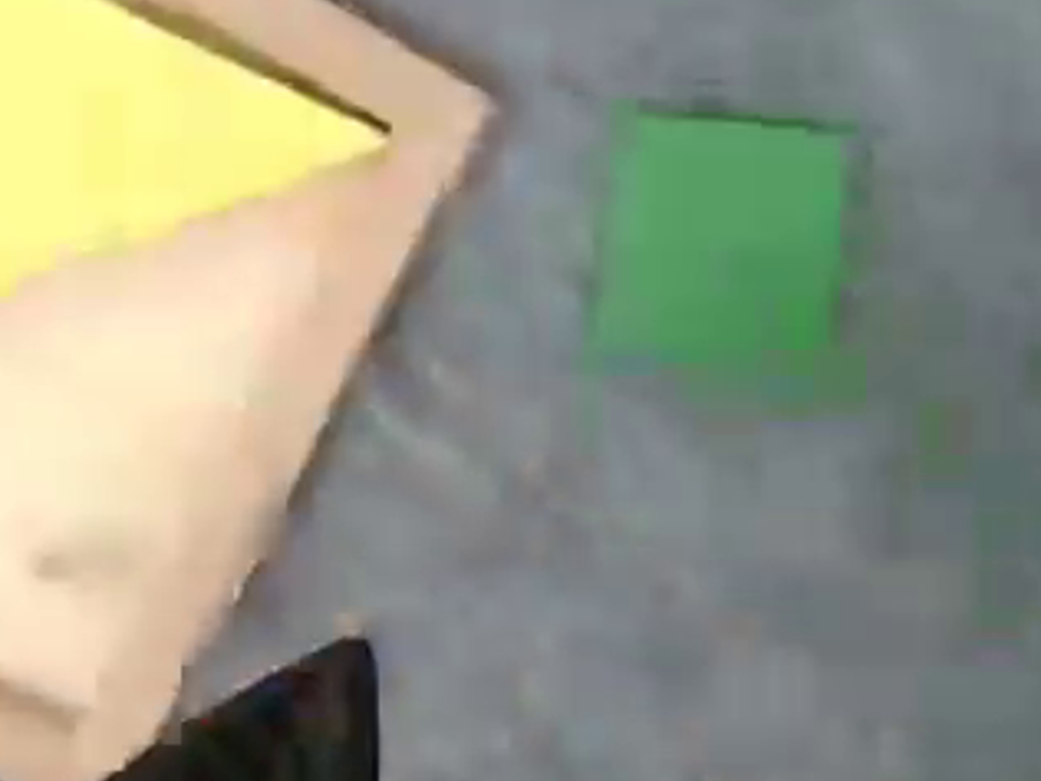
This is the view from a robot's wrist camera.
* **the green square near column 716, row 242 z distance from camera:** 22.5 centimetres
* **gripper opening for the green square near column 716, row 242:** 4.0 centimetres
